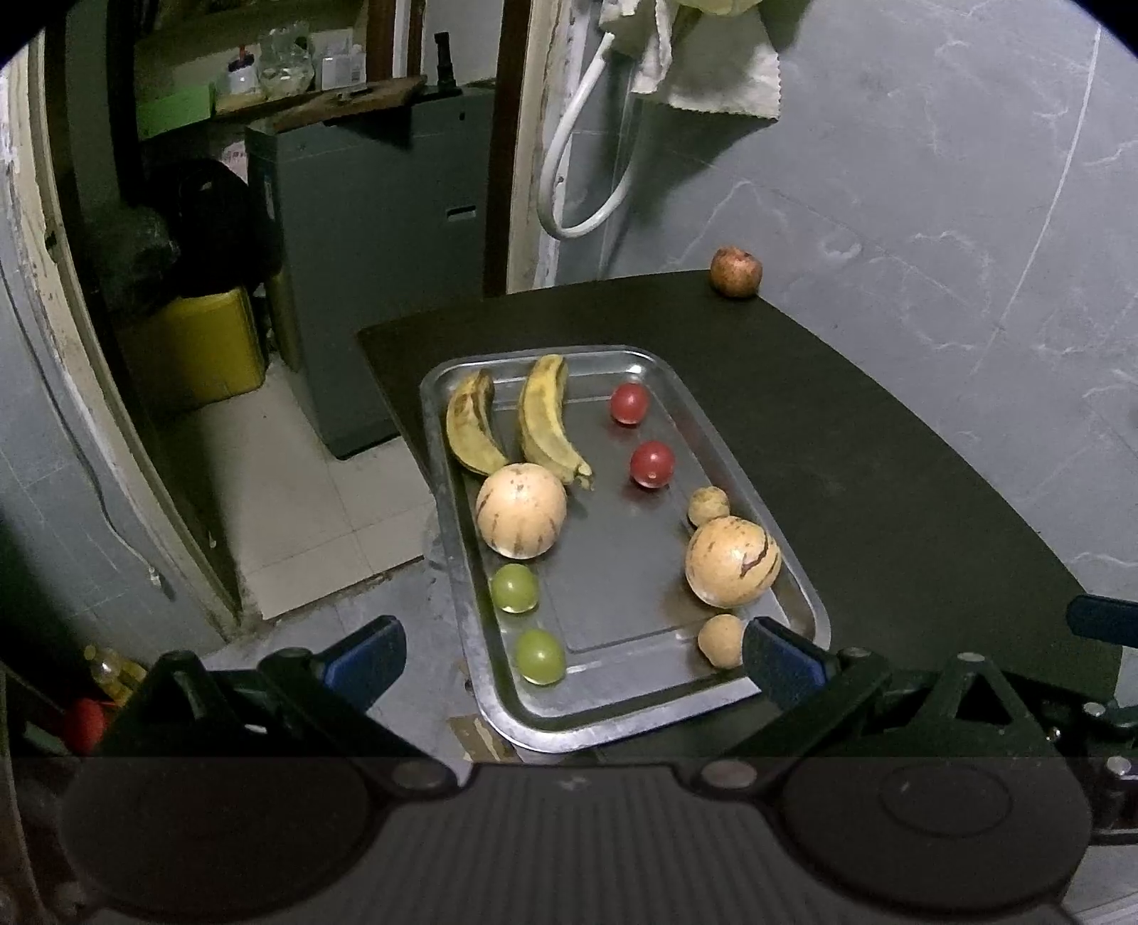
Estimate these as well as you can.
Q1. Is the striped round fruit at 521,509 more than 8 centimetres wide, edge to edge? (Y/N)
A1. N.

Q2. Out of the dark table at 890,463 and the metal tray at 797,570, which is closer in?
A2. The metal tray.

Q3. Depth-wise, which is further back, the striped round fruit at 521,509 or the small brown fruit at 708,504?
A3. The small brown fruit.

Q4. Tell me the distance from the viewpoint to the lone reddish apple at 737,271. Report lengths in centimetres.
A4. 56.3 centimetres.

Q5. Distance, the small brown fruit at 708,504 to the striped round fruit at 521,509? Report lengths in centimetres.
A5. 11.9 centimetres.

